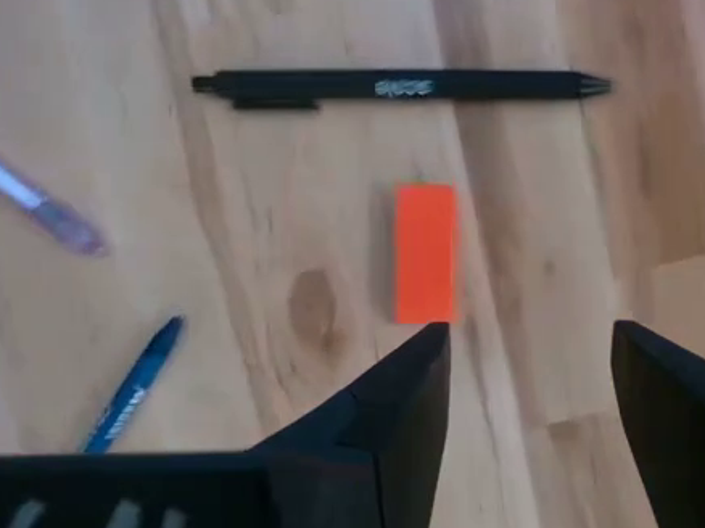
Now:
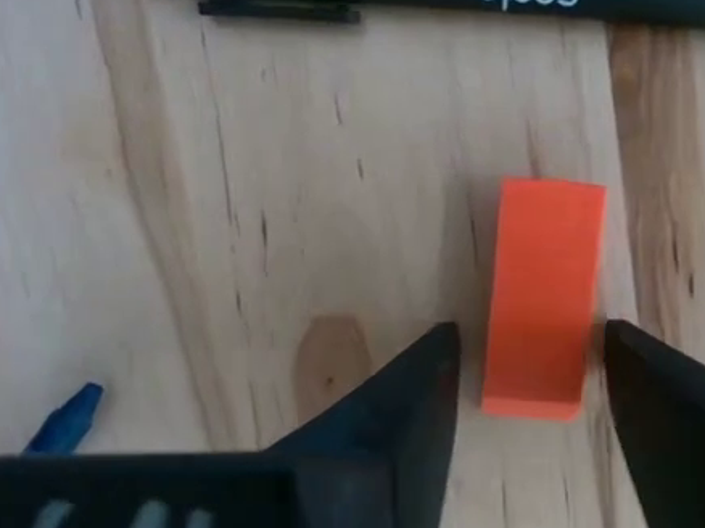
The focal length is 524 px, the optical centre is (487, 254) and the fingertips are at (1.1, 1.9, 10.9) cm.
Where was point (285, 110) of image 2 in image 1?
[280, 155]
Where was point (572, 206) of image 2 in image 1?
[436, 197]
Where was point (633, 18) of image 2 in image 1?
[465, 96]
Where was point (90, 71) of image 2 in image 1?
[174, 141]
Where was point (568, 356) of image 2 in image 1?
[441, 282]
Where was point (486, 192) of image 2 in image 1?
[391, 191]
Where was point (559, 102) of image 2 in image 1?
[429, 143]
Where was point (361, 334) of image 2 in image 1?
[327, 280]
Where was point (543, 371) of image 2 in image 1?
[430, 297]
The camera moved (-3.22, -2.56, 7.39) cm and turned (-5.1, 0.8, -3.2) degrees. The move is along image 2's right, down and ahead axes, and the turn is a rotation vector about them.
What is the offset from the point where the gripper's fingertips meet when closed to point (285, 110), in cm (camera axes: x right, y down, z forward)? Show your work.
In image 1: (280, 155)
Lens distortion: small
With the camera's turn undone = (280, 155) rotated by (5.1, -0.8, 3.2) degrees = (274, 93)
Parallax in y = 93 - 110 = -17 px
Pixels from centre = 93 - 254 = -161 px
Depth = (focal length * move down - pixels from centre * move ahead) / parallax = (524 * (-2.56) - (-161) * 7.39) / (-17) = (-1341.44 - (-1189.79)) / (-17) = -151.65 / (-17) = 8.9 cm
Right of the camera = (x - centre x) * depth / focal length = (285 - 487) * 8.9 / 524 = -3.4 cm
Down from the camera = (y - centre y) * depth / focal length = (110 - 254) * 8.9 / 524 = -2.4 cm
From the fingertips = (right, down, depth) - fingertips = (-3.4, -2.4, 8.9) - (1.1, 1.9, 10.9) = (-4.5, -4.3, -2.0) cm
Between the fingers? no
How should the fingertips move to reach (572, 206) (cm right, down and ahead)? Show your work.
In image 1: (436, 197)
Lens distortion: small
With the camera's turn undone = (436, 197) rotated by (5.1, -0.8, 3.2) degrees = (432, 146)
Parallax in x = 432 - 572 = -140 px
Pixels from centre = 432 - 487 = -55 px
Depth = (focal length * move right - pixels from centre * move ahead) / parallax = (524 * (-3.22) - (-55) * 7.39) / (-140) = (-1687.28 - (-406.45)) / (-140) = -1280.83 / (-140) = 9.1 cm
Right of the camera = (x - centre x) * depth / focal length = (572 - 487) * 9.1 / 524 = 1.5 cm
Down from the camera = (y - centre y) * depth / focal length = (206 - 254) * 9.1 / 524 = -0.8 cm
From the fingertips = (right, down, depth) - fingertips = (1.5, -0.8, 9.1) - (1.1, 1.9, 10.9) = (0.4, -2.7, -1.8) cm
Between the fingers? no
